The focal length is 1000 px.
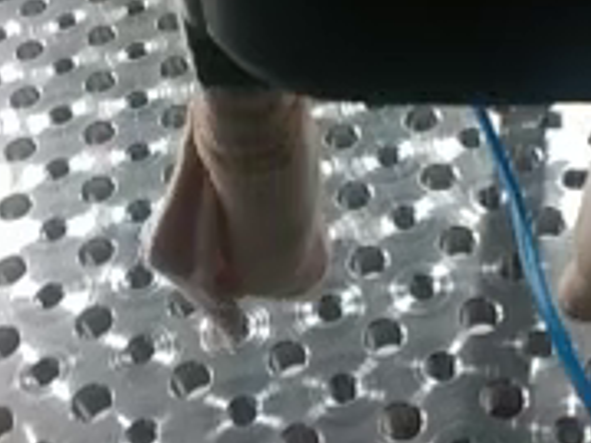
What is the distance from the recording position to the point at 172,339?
213 mm

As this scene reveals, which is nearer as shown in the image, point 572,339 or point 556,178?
point 572,339

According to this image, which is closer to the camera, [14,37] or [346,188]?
[346,188]

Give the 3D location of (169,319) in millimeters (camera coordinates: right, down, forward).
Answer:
(-27, 21, 216)

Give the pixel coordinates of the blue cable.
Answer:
(546, 303)

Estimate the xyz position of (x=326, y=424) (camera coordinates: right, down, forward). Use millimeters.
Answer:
(6, 39, 192)

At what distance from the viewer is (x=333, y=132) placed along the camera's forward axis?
0.24 metres

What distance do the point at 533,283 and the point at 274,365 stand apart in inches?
2.19

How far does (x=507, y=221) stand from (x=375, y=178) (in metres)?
0.03

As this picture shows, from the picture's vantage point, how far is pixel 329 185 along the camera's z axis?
232 millimetres

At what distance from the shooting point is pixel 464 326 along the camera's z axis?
200mm

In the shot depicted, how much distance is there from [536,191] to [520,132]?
0.02 m

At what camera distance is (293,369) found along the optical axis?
20.2 cm

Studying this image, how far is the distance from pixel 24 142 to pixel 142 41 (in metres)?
0.04

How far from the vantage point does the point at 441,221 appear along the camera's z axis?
21.9cm

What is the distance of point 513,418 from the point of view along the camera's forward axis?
0.18m

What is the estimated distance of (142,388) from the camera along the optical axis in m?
0.21

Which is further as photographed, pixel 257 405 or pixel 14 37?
pixel 14 37
